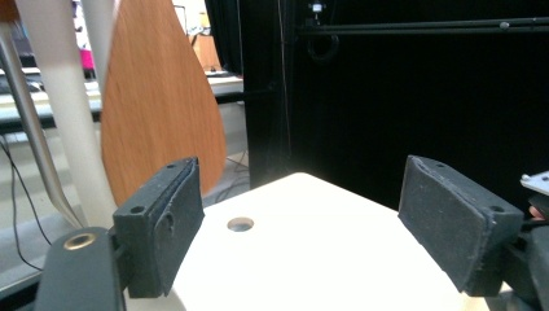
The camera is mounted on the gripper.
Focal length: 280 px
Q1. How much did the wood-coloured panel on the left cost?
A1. The photo can't tell us what the panel cost.

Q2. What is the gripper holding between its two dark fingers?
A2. The gripper isn't holding anything; its fingers are open and empty.

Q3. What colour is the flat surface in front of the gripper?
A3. White

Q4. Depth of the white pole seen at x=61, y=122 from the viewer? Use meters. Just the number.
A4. 0.115

